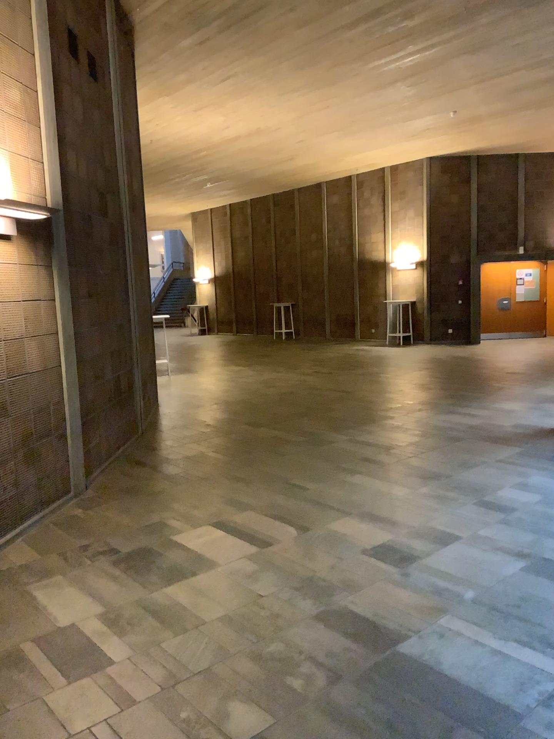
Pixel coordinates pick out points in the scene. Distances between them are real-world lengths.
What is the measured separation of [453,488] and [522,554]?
1153mm

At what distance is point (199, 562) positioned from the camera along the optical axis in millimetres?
3580

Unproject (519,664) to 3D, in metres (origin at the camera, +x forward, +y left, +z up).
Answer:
(2.51, -1.00, -1.24)

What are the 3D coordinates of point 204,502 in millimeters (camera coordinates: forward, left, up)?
(4598, 532, -1057)

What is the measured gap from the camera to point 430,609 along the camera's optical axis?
296 cm

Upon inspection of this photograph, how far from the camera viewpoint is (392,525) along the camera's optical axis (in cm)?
402

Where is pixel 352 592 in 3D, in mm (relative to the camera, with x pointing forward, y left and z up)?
(3168, -394, -1191)

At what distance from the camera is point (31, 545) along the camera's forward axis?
12.8ft

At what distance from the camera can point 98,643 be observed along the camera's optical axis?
2773mm

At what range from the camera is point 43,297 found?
443cm

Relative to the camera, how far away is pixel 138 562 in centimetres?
360

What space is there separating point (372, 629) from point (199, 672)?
2.65 ft

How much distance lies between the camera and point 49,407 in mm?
4477

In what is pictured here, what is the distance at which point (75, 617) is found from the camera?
3008 millimetres

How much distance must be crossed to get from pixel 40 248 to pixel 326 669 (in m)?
3.39

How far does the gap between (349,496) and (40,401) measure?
2360 mm
